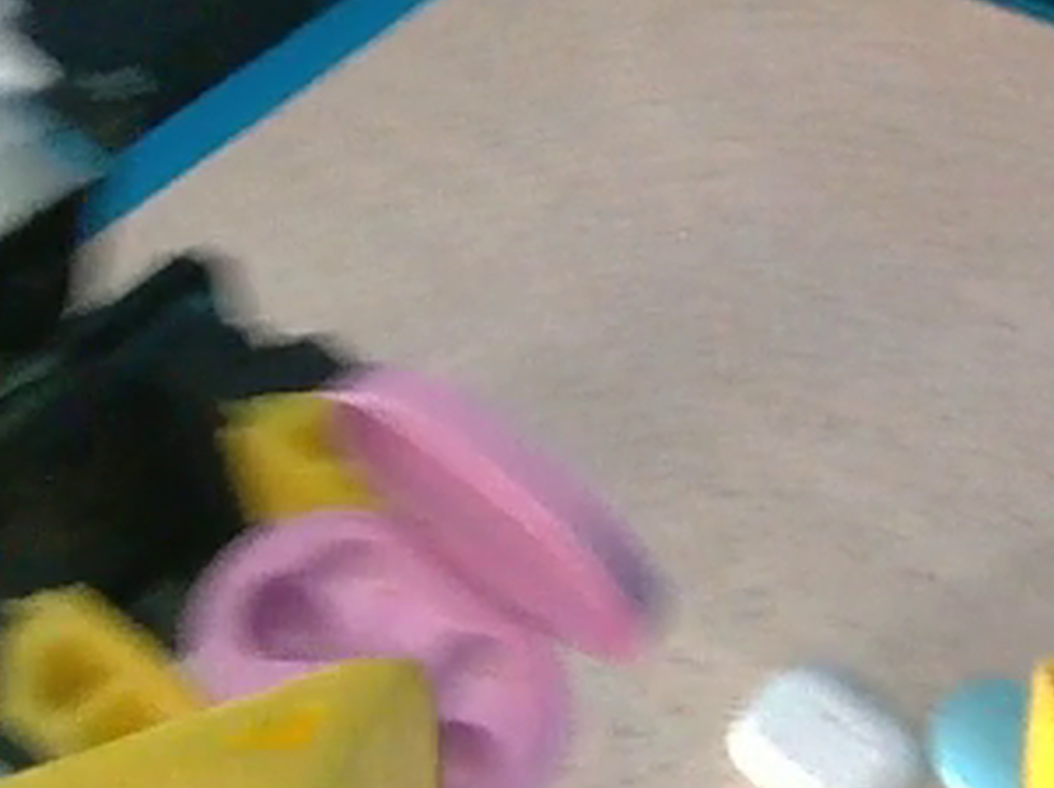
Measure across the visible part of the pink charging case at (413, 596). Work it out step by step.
Actual size ~ 5.2 cm
Edges: (296, 518), (570, 702)
Size in the image = sqrt((570 - 296)**2 + (702 - 518)**2) = 330 px
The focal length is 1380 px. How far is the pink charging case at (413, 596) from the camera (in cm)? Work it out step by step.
Distance = focal length * actual size / size in the image = 1380 * 5.2 / 330 = 21.7 cm
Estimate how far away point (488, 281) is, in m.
0.686
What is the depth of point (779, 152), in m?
0.709
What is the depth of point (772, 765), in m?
0.461
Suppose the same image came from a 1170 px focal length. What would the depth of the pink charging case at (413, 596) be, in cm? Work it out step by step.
Distance = focal length * actual size / size in the image = 1170 * 5.2 / 330 = 18.4 cm
